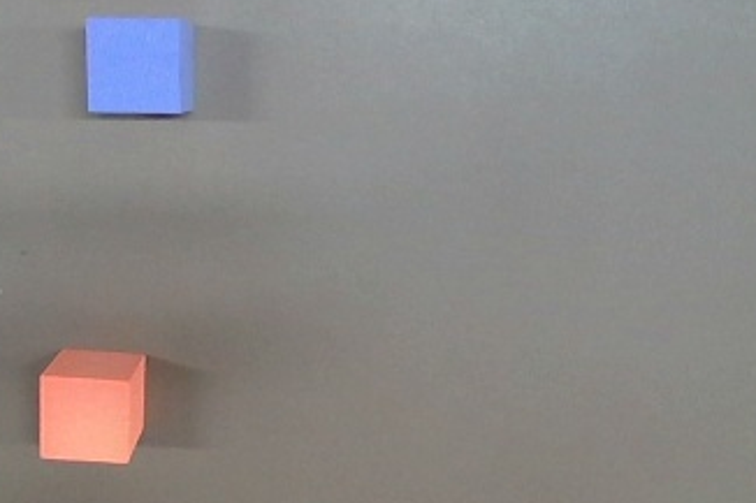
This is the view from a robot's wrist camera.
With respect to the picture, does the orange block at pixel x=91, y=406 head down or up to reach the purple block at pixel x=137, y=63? Up.
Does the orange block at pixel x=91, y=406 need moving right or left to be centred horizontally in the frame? Right.
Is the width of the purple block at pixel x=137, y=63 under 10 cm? Yes.
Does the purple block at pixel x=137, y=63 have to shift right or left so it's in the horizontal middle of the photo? Right.
